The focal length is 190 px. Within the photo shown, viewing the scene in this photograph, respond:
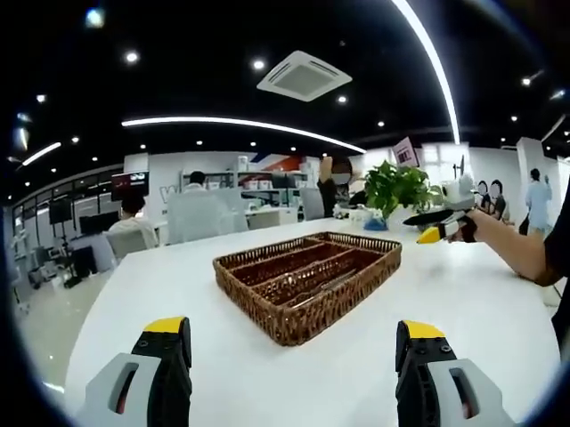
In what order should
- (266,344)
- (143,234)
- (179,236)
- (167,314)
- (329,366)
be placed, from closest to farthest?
(329,366) → (266,344) → (167,314) → (179,236) → (143,234)

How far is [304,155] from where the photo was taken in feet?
19.267

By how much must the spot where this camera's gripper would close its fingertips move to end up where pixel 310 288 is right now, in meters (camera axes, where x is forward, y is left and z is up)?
(0.184, -0.027, -0.047)

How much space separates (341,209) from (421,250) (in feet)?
2.782

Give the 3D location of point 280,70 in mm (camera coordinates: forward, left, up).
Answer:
(1633, 177, 1922)

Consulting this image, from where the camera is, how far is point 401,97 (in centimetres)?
235.8

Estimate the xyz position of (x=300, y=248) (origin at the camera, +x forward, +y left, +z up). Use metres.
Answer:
(0.509, -0.013, -0.047)

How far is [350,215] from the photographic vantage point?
0.974 metres

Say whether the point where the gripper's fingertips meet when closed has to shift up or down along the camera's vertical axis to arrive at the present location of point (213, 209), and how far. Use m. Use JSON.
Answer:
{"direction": "up", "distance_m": 0.172}

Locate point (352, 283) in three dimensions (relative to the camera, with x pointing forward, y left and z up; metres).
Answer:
(0.239, -0.076, -0.070)

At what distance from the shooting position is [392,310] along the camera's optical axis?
0.748 ft

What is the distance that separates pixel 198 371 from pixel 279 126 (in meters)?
4.382

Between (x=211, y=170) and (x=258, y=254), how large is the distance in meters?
5.575

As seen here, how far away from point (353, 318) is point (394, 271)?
183 millimetres

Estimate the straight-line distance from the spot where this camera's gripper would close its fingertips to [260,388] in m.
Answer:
0.097

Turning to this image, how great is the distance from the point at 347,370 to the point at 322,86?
9.244 ft

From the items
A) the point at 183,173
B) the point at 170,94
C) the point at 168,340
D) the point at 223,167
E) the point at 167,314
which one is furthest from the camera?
the point at 223,167

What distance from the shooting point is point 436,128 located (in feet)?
9.942

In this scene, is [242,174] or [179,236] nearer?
[179,236]

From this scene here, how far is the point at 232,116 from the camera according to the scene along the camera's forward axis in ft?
10.428

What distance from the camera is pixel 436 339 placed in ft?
0.197

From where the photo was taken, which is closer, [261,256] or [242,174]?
[261,256]

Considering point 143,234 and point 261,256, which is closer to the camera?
point 261,256

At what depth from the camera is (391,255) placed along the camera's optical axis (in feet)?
1.089

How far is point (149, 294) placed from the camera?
0.924 ft

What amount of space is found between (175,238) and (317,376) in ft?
3.119

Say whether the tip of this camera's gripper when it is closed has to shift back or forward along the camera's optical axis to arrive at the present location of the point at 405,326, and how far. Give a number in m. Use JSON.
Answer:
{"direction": "back", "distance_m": 0.043}
